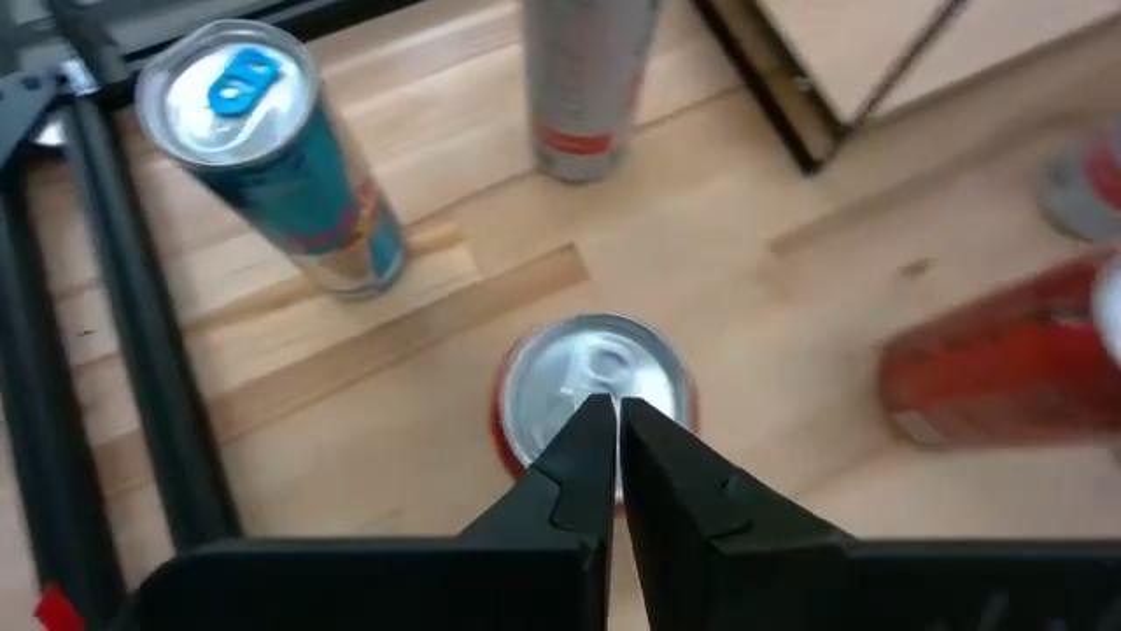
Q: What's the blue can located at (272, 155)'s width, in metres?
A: 0.047 m.
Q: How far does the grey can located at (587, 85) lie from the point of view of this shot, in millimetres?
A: 234 mm.
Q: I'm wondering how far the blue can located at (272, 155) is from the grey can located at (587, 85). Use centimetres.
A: 12.6 cm.
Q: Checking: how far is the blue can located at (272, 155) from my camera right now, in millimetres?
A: 170 mm.
